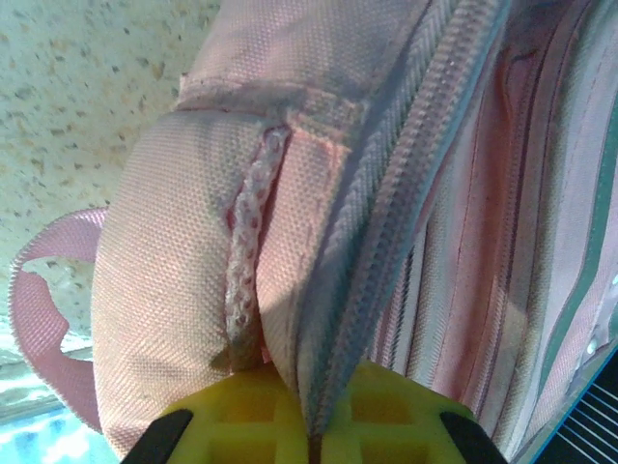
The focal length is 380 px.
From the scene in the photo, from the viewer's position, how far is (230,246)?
0.220 ft

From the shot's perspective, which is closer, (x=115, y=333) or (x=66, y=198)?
(x=115, y=333)

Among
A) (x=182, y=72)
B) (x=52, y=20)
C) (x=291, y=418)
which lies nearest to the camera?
(x=291, y=418)

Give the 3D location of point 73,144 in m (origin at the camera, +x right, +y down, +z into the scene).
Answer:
(-0.082, -0.030, 0.130)

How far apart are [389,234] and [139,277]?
48mm

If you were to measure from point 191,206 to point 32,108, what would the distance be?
9.3 cm

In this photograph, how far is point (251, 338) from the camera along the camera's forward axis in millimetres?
72

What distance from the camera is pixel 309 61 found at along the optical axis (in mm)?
67

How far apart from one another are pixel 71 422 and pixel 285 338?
0.159m

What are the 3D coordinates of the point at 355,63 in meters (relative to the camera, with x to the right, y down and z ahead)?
(0.008, -0.029, 0.065)

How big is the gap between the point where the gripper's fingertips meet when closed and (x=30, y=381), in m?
0.132

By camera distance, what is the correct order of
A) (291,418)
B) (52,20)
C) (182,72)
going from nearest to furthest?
(291,418)
(52,20)
(182,72)

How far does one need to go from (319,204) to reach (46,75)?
0.113 metres

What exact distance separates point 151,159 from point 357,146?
40 mm

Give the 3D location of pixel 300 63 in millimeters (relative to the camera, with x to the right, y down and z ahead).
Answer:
(-1, -30, 67)

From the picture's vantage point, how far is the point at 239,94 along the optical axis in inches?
2.81

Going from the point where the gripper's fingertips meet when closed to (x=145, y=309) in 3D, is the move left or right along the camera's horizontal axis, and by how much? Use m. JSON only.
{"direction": "left", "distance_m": 0.033}

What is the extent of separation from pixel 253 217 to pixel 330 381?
0.031m

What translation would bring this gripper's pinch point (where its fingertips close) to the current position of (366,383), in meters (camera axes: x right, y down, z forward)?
(0.010, -0.005, -0.022)

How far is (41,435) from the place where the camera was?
0.161m

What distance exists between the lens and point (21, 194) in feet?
0.418

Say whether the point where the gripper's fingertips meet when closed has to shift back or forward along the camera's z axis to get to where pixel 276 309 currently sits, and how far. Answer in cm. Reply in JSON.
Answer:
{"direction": "back", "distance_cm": 2.7}

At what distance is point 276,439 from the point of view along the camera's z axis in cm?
5.6

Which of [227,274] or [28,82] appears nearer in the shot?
[227,274]

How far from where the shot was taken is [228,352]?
0.071m

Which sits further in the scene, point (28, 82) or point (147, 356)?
point (28, 82)

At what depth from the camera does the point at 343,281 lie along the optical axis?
6.3cm
